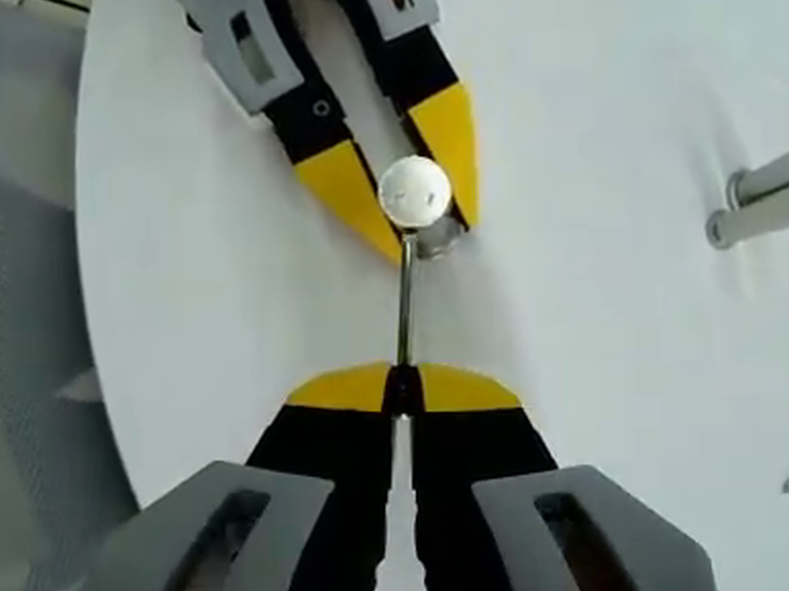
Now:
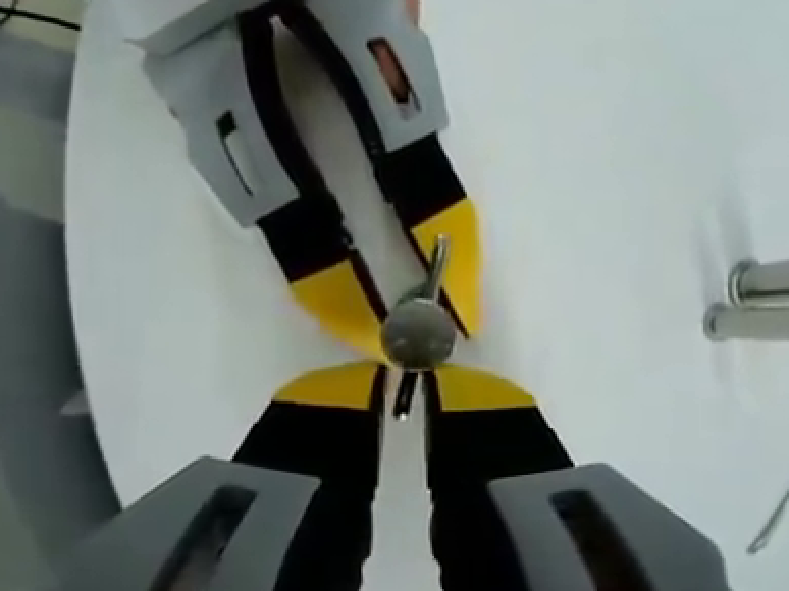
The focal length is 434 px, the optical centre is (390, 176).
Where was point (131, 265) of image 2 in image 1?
[139, 205]
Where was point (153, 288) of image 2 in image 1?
[161, 223]
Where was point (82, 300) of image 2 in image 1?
[90, 246]
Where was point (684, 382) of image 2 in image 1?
[693, 290]
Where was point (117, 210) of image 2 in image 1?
[127, 155]
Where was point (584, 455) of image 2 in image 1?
[599, 368]
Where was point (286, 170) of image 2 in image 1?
[292, 57]
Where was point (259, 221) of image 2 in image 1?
[266, 107]
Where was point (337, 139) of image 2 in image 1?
[336, 69]
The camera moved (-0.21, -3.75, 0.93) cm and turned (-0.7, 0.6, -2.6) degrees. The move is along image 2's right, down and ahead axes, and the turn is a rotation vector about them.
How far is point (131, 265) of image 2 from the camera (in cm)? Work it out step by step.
Same point in image 1: (139, 205)
Lens distortion: too large to triangulate
Depth ~ 18.2 cm
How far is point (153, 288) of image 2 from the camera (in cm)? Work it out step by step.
Same point in image 1: (161, 223)
Lens distortion: too large to triangulate
Depth ~ 17.8 cm
